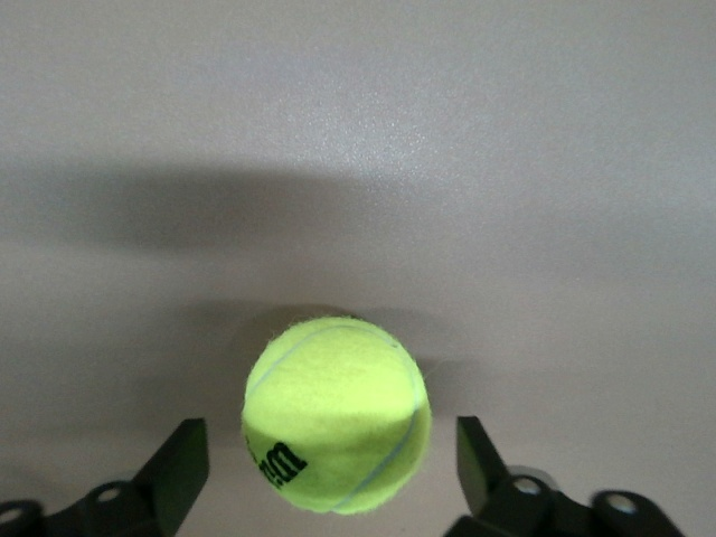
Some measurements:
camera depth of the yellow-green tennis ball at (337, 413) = 133 mm
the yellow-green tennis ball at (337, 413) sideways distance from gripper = 3 mm right
